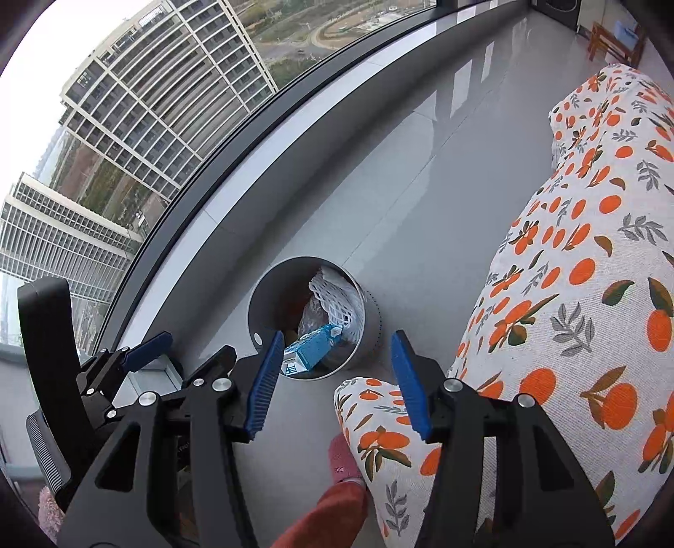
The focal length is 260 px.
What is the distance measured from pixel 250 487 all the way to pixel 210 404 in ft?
2.877

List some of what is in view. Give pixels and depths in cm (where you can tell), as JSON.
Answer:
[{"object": "carton", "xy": [312, 348], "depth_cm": 50.4}, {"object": "bin", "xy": [371, 333]}]

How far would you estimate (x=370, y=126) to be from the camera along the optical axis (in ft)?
2.663

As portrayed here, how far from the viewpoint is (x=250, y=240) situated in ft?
2.531

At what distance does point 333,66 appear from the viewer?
0.684 metres

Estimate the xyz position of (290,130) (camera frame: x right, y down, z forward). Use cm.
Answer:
(-13.3, -41.3, 66.5)

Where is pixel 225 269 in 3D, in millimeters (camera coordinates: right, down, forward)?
(-347, -12, 763)

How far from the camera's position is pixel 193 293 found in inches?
28.02

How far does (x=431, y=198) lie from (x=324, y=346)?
50.6cm

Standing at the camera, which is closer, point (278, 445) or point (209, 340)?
point (278, 445)

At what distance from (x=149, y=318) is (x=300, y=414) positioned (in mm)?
529

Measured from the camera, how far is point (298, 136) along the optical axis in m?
0.651

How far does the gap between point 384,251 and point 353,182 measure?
251 millimetres

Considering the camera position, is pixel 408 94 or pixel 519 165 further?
pixel 408 94

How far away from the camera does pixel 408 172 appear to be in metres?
0.736

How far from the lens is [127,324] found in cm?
65.0

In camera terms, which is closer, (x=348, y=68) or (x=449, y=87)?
(x=348, y=68)

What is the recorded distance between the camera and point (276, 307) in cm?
50.5
